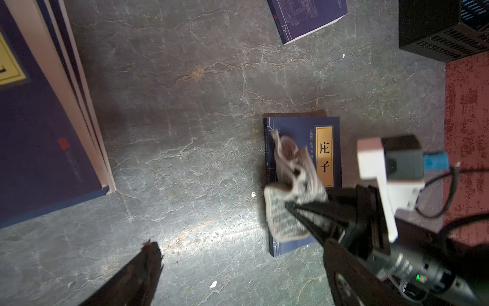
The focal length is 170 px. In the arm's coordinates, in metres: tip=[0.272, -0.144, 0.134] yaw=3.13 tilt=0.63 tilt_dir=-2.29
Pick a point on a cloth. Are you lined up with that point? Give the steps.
Cloth: at (285, 214)
Where the gripper would land if lowered straight down: (198, 196)
Error right in the image: about 0.112 m
Error up in the image: about -0.030 m
Image right, in the arm's axes = (cos(yaw), sin(yaw)) = (cos(3.13), sin(3.13)) = (-1.000, 0.012)
Image up, in the arm's axes = (-sin(yaw), cos(yaw)) = (-0.012, -1.000)
Move = error right * image right + error up * image up = 0.112 * (-1.000, 0.012) + (-0.030) * (-0.012, -1.000) = (-0.112, 0.031) m
Target = tip + move = (0.272, -0.144) + (-0.112, 0.031) = (0.160, -0.113) m
Distance to move = sqrt((-0.112)^2 + 0.031^2) = 0.116 m
Lined up (within 0.02 m)? 0.116 >= 0.02, so no
